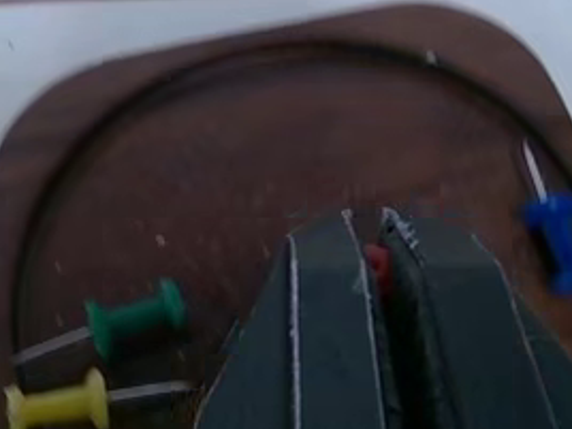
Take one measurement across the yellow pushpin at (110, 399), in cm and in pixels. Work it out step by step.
Physical size ≈ 2.5 cm
Edges: (6, 413), (192, 388)
Size in pixels = sqrt((192 - 6)^2 + (413 - 388)^2) = 188 px
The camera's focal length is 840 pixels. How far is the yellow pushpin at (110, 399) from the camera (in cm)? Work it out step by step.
Distance from the camera = focal length * physical size / size in pixels = 840 * 2.5 / 188 = 11.2 cm
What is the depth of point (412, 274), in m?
0.076
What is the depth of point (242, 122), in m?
0.143
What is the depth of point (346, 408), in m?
0.063
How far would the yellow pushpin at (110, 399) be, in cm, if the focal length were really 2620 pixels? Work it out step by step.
Distance from the camera = focal length * physical size / size in pixels = 2620 * 2.5 / 188 = 34.8 cm
